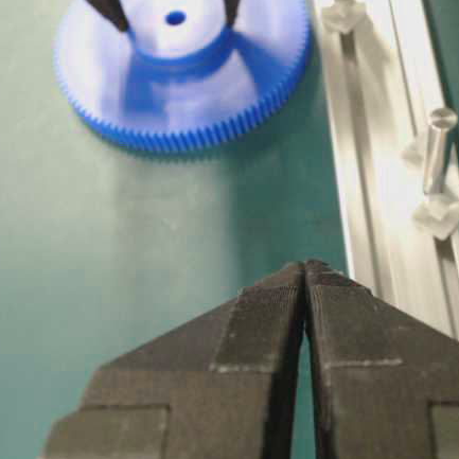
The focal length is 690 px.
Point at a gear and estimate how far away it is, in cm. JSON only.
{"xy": [186, 104], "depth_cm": 36.5}
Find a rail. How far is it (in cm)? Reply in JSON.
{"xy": [375, 189], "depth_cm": 33.4}
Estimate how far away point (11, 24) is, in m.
0.423
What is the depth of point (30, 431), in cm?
31.0
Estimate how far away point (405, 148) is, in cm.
32.4
